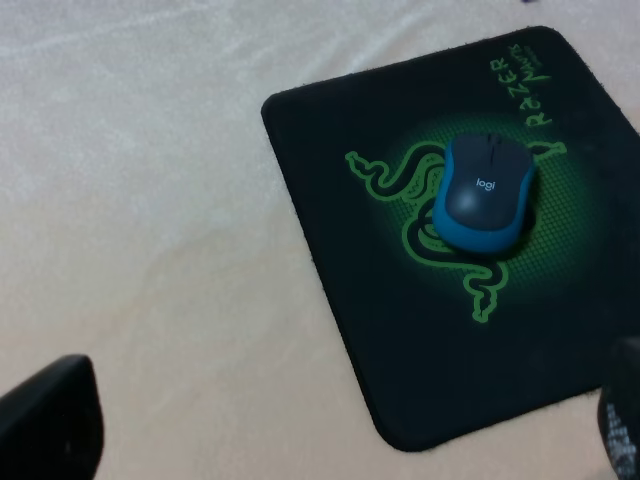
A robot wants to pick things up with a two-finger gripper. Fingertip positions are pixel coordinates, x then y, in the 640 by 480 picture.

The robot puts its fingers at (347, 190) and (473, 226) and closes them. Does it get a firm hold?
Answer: No

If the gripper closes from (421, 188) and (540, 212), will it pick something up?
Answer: Yes

